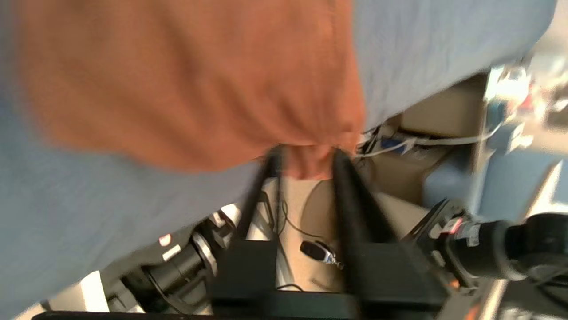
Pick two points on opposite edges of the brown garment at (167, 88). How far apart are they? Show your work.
True size ≈ 24.1 cm
Endpoints: (24, 88), (360, 88)
Size in the image = 360 - 24 = 336 px
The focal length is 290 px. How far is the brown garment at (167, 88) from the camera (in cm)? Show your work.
Depth = focal length * true size / size in the image = 290 * 24.1 / 336 = 20.8 cm
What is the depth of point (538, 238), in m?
0.37
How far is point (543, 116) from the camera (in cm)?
120.8
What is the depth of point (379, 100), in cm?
46.0
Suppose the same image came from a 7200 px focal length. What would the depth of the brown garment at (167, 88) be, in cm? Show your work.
Depth = focal length * true size / size in the image = 7200 * 24.1 / 336 = 516.4 cm
